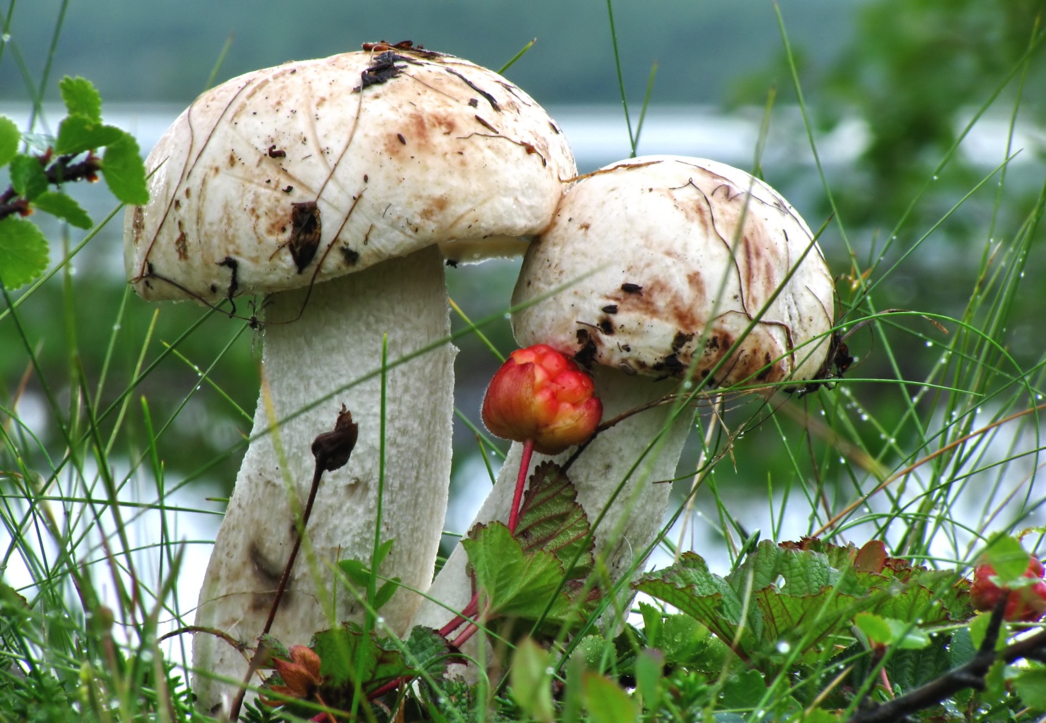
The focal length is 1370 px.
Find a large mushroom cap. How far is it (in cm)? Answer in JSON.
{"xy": [341, 172], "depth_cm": 21.6}
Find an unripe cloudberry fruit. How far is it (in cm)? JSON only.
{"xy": [542, 400], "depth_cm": 22.2}
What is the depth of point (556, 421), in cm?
22.4
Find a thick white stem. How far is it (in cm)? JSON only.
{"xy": [346, 489], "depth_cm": 24.5}
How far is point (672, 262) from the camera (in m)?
0.224
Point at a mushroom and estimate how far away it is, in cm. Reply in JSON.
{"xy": [658, 323], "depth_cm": 22.2}
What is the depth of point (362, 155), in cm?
21.7
